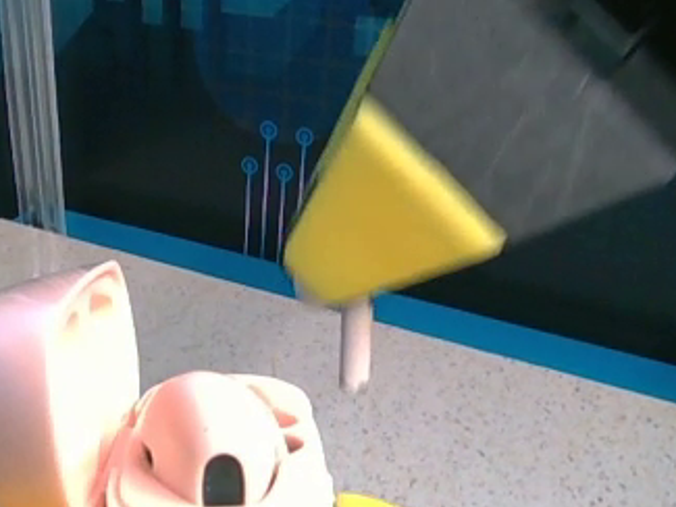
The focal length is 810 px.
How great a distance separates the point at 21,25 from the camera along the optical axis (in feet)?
2.549

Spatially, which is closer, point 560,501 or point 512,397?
point 560,501

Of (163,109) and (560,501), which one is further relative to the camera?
(163,109)

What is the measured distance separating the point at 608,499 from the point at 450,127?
1.512 ft

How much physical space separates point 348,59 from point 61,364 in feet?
2.173

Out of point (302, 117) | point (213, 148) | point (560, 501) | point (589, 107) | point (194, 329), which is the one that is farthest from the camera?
point (213, 148)

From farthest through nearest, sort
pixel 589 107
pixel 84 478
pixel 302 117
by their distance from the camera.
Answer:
pixel 302 117
pixel 589 107
pixel 84 478

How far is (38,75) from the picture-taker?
80.1 cm

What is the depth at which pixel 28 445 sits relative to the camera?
0.205ft

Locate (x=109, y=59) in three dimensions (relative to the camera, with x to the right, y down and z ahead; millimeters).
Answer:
(-229, -196, 789)

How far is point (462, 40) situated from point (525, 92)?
0.56 inches

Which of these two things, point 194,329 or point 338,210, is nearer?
point 338,210

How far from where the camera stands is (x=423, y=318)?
74.3 cm

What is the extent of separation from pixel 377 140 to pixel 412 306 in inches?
24.51

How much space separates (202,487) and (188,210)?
2.566ft

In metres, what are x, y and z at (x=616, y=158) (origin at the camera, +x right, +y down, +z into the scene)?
(0.048, -0.016, 0.149)

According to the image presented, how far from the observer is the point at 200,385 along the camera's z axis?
0.227 ft

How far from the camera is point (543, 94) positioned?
14.8 cm

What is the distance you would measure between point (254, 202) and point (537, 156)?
661 millimetres

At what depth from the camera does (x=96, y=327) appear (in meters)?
0.082

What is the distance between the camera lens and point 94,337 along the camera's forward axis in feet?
0.261

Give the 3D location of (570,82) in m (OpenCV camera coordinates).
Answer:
(0.040, -0.030, 0.148)

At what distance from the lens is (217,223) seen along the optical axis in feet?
2.698
